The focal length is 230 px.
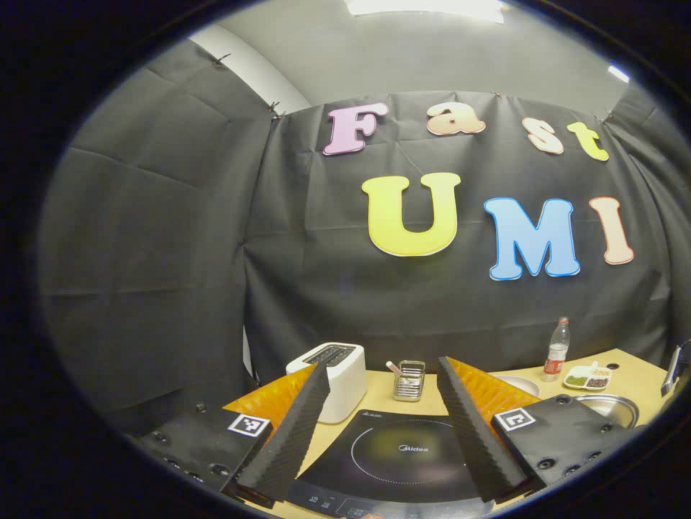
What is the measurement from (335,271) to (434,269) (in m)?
0.334

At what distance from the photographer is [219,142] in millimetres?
801

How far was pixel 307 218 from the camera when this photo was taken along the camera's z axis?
0.870 meters

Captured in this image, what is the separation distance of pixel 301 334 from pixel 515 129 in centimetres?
135.3

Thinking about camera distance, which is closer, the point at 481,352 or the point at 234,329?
the point at 481,352

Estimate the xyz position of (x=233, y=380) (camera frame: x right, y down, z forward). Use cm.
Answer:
(-42.0, 48.4, 65.0)

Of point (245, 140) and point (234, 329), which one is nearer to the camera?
point (234, 329)

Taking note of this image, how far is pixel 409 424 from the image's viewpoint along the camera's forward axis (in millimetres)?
324

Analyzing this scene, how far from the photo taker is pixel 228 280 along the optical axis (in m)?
0.780

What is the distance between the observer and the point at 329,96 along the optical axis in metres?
2.289

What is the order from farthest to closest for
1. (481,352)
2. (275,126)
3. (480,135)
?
1. (275,126)
2. (480,135)
3. (481,352)

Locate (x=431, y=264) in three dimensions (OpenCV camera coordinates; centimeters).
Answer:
(27.4, 1.7, 69.7)

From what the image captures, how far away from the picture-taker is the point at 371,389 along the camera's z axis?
0.591 meters

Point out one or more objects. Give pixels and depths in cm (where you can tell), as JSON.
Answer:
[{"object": "cooktop", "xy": [396, 461]}, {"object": "pot", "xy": [608, 408]}, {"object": "divided dish", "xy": [588, 377]}, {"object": "bottle", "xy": [556, 351], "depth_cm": 38.8}, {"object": "toaster", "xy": [339, 375], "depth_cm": 43.2}]

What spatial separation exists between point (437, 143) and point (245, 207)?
0.864m

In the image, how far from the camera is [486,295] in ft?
2.062

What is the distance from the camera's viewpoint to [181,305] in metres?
0.589

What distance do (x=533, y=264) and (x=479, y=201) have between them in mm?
312
